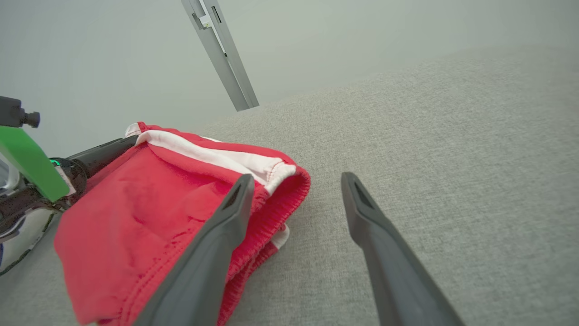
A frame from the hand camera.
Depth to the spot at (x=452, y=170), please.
It's 14.9 cm away.
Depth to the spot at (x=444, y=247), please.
It's 11.6 cm away.
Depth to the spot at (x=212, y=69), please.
It's 59.5 cm away.
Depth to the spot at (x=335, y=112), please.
It's 25.0 cm away.
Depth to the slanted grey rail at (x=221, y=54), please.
It's 57.0 cm away.
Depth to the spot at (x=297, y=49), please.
It's 54.7 cm away.
